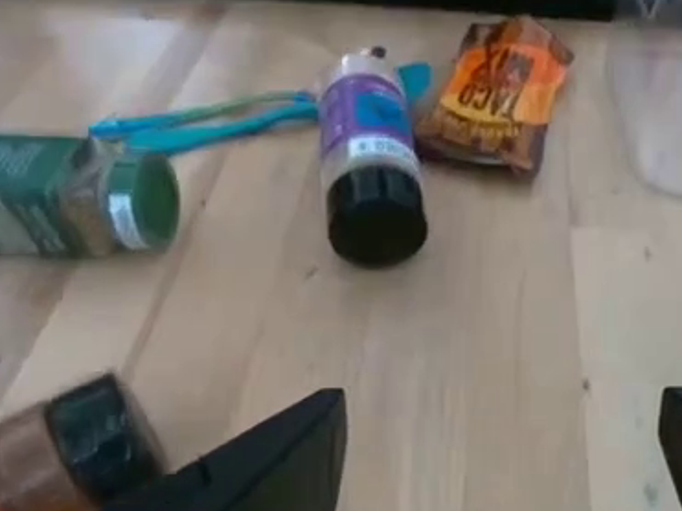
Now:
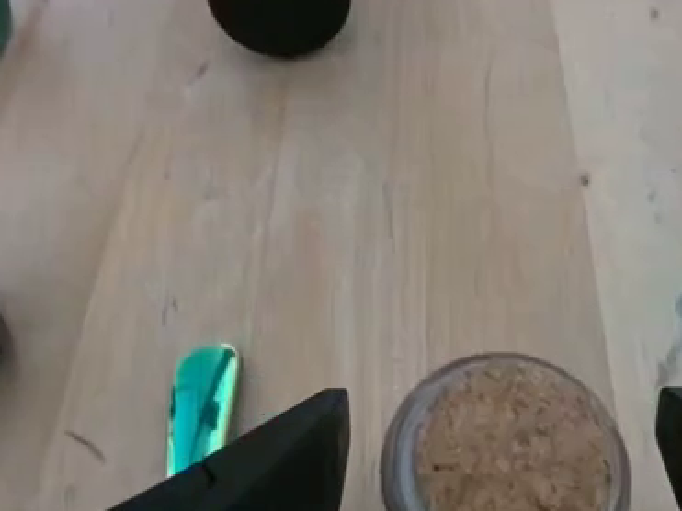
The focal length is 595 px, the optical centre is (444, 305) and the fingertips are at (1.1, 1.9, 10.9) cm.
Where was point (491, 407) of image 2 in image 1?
out of view
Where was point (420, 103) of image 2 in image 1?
[468, 313]
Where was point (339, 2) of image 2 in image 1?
[417, 236]
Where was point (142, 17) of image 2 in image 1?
[270, 225]
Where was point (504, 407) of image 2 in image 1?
out of view
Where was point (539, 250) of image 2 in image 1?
[548, 440]
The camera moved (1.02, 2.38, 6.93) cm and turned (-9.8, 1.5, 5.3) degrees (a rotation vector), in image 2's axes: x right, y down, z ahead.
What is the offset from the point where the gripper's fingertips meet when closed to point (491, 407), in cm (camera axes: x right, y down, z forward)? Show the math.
Same point in image 1: out of view, so can't triangulate
Estimated depth ≈ 9.1 cm
Right of the camera = (x - centre x) · depth / focal length = (491 - 444) · 9.1 / 595 = 0.7 cm
Down from the camera = (y - centre y) · depth / focal length = (407 - 305) · 9.1 / 595 = 1.6 cm
From the fingertips = (right, down, depth) - fingertips = (0.7, 1.6, 9.1) - (1.1, 1.9, 10.9) = (-0.4, -0.3, -1.8) cm
Between the fingers? yes
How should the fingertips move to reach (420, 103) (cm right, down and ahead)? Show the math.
Same point in image 1: (468, 313)
Lens distortion: small
Corrected for the turn = (468, 313) rotated by (9.8, -1.5, -5.3) degrees = (448, 209)
Parallax in y = 209 - 103 = 106 px
Pixels from centre = 209 - 305 = -96 px
Depth = (focal length · move down - pixels from centre · move ahead) / parallax = (595 · 2.38 - (-96) · 6.93) / 106 = (1416.1 - (-665.28)) / 106 = 2081.38 / 106 = 19.6 cm
Right of the camera = (x - centre x) · depth / focal length = (420 - 444) · 19.6 / 595 = -0.8 cm
Down from the camera = (y - centre y) · depth / focal length = (103 - 305) · 19.6 / 595 = -6.7 cm
From the fingertips = (right, down, depth) - fingertips = (-0.8, -6.7, 19.6) - (1.1, 1.9, 10.9) = (-1.9, -8.6, 8.7) cm
Between the fingers? no
